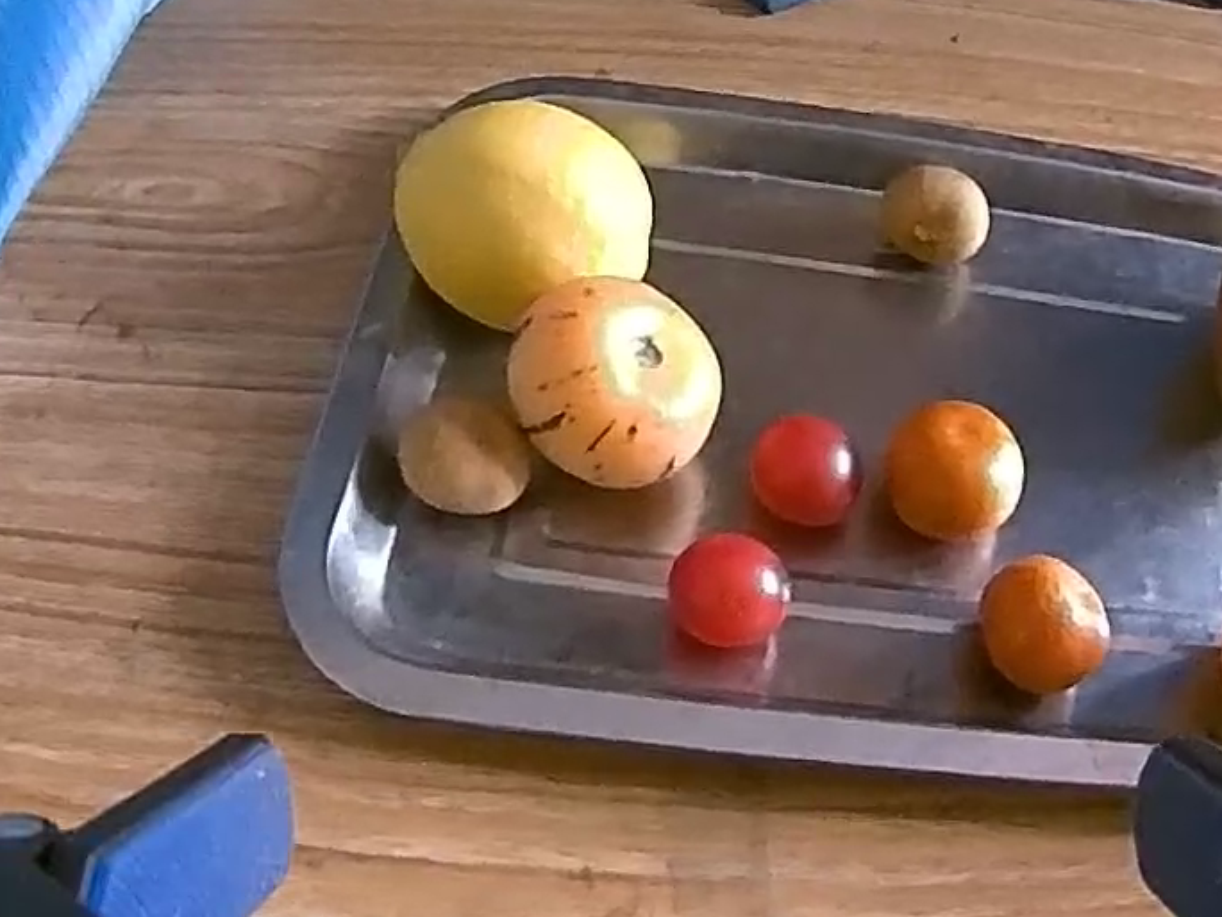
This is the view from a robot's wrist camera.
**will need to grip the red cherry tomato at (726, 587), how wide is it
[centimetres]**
About 2.5 centimetres.

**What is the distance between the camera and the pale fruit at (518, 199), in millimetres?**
About 299 millimetres.

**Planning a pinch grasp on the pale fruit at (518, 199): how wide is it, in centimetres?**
About 5.9 centimetres.

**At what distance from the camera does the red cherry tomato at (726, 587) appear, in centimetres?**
About 27.6 centimetres.

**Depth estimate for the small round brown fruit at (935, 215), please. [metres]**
About 0.355 metres.

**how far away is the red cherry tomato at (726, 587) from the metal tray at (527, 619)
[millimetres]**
About 45 millimetres.

